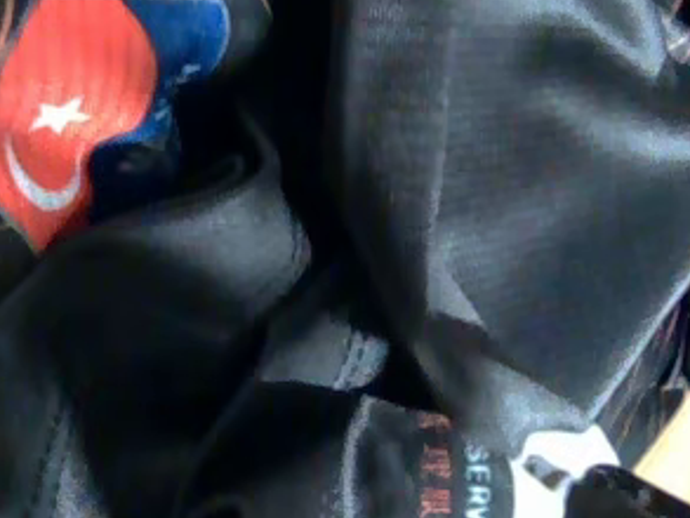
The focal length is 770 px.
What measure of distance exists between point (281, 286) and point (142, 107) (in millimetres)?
32

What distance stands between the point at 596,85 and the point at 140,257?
115mm

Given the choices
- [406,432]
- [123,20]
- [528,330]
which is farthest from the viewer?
[528,330]

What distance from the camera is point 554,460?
4.66 inches

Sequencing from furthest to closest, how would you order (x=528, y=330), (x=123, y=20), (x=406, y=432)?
1. (x=528, y=330)
2. (x=406, y=432)
3. (x=123, y=20)

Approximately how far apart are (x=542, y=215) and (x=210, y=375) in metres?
0.086

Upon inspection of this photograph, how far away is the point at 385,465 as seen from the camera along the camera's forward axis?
0.345 ft

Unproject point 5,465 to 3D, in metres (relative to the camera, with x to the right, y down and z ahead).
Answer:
(-0.035, 0.022, 0.076)

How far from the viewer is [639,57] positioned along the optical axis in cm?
17.9

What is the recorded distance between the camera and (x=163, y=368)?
9.6 cm

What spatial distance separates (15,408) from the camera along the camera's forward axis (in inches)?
3.05

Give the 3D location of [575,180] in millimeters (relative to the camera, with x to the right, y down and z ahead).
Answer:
(47, -17, 168)

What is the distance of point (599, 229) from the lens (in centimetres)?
17.2

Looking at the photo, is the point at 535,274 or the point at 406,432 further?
the point at 535,274

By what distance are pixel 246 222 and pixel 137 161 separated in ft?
0.054

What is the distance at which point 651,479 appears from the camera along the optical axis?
32.0 cm

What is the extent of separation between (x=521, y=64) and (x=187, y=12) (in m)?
0.081

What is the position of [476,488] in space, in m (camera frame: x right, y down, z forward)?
(0.018, 0.032, 0.113)

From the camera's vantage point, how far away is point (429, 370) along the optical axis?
0.368 feet

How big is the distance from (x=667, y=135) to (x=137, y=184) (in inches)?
5.30

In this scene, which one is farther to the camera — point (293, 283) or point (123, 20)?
point (293, 283)

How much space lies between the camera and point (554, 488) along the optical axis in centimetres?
12.0
